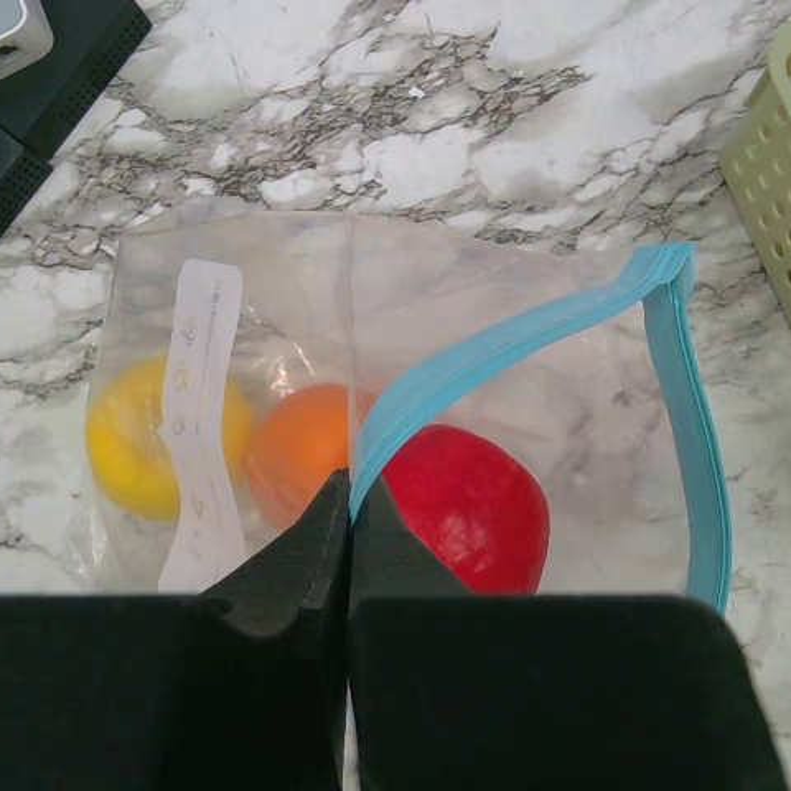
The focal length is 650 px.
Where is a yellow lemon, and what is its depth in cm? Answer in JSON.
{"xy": [127, 437], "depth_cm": 27.5}
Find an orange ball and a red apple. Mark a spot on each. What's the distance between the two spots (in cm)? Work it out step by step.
Orange ball: pixel (299, 454), depth ≈ 26.3 cm
Red apple: pixel (465, 503), depth ≈ 21.2 cm
Gap across the image ≈ 6.3 cm
Depth gap = 26.3 - 21.2 = 5.1 cm
Straight-line distance = √(gap across the image² + depth gap²) = √(6.3² + 5.1²) = 8.1 cm
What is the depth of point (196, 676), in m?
0.036
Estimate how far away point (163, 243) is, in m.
0.359
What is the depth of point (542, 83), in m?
0.340
